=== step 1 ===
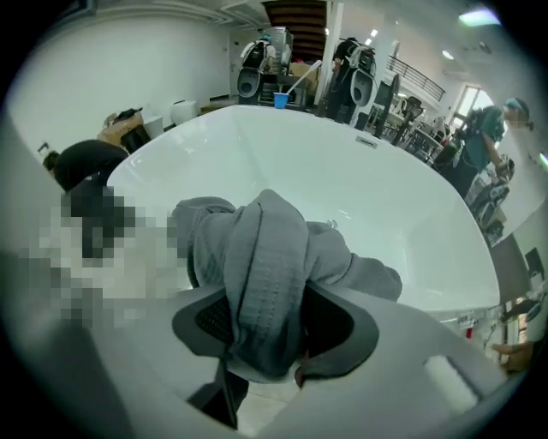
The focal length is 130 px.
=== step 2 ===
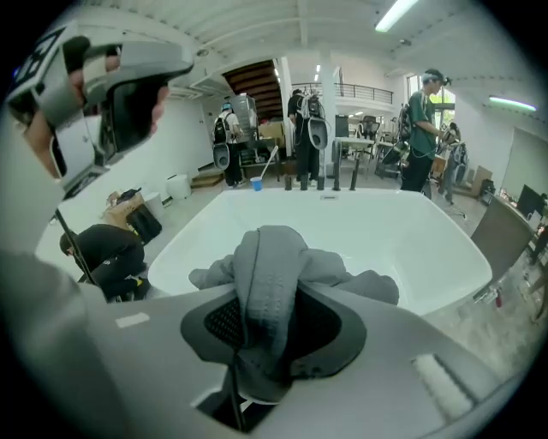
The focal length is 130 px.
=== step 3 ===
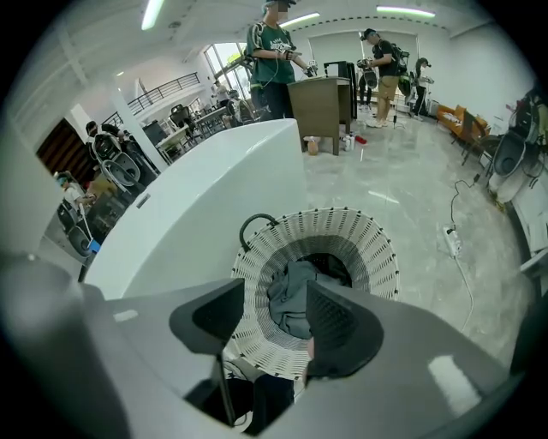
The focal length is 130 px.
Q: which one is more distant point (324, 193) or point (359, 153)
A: point (359, 153)
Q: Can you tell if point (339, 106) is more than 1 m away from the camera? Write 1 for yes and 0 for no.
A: 1
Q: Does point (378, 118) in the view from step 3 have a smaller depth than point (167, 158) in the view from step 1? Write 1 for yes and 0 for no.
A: 0
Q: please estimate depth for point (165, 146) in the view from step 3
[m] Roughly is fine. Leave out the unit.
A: 1.84
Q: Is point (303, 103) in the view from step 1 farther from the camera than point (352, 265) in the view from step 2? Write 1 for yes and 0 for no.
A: 1
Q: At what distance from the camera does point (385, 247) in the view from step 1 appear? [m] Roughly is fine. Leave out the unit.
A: 0.68
